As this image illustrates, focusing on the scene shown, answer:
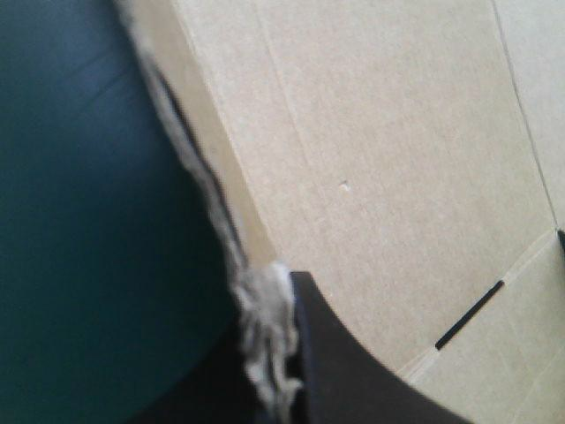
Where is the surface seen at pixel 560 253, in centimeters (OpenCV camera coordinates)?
(16.2, 3.7, 25.4)

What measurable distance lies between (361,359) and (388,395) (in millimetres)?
11

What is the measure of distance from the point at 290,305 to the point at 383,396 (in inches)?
1.50

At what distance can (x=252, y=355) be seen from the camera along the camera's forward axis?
0.08 metres

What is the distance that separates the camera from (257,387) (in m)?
0.07

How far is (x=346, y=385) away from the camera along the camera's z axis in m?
0.07

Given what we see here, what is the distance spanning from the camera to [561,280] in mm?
256

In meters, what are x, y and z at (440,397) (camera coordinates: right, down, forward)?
(0.084, 0.109, 0.230)

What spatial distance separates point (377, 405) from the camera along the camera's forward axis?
6.1cm

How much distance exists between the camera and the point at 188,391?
0.218ft

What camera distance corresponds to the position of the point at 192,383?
0.07m

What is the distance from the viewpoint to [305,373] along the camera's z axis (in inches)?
2.85

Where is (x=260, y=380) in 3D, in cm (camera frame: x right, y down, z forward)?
(-0.3, 3.1, 7.1)

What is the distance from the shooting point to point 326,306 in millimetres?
96
